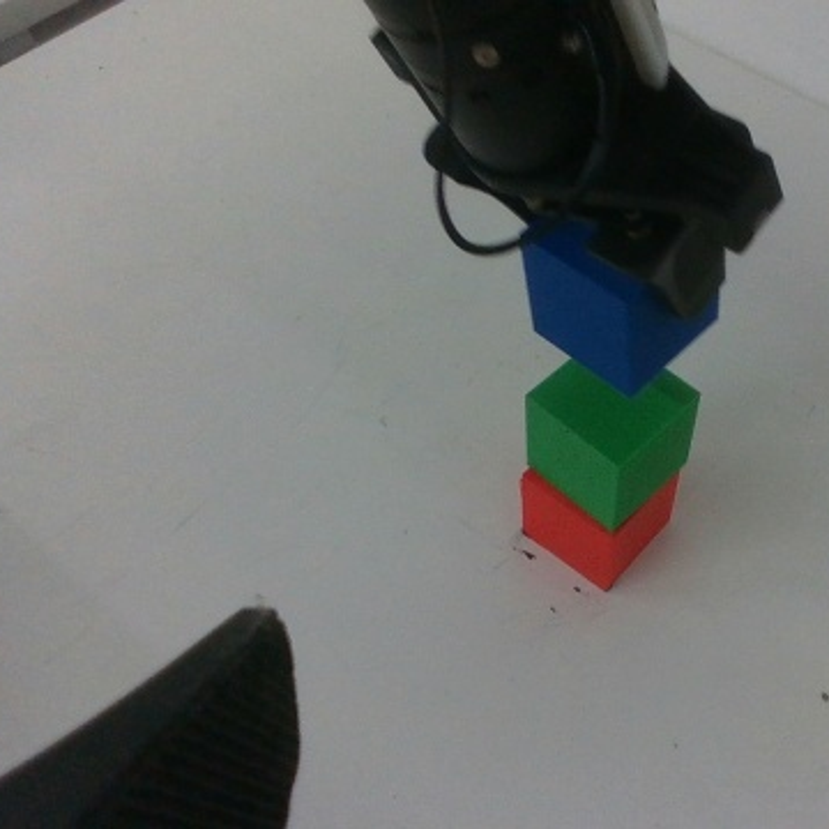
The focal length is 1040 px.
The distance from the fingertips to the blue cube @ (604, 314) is nine inches.
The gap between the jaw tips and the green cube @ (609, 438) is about eleven inches.
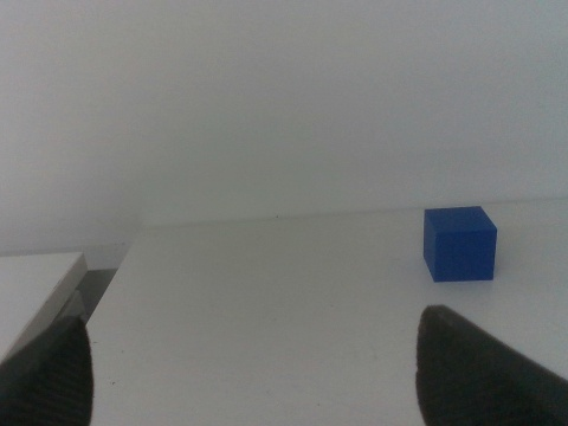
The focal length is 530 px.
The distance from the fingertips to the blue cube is sixteen inches.
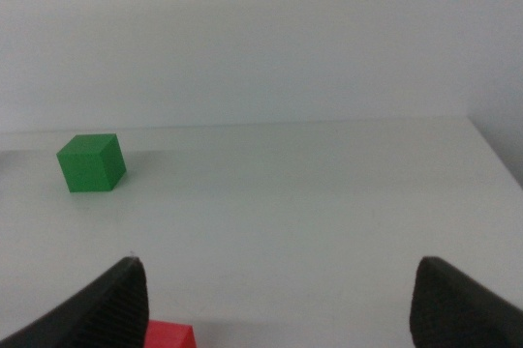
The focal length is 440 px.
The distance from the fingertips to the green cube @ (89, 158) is sixteen inches.
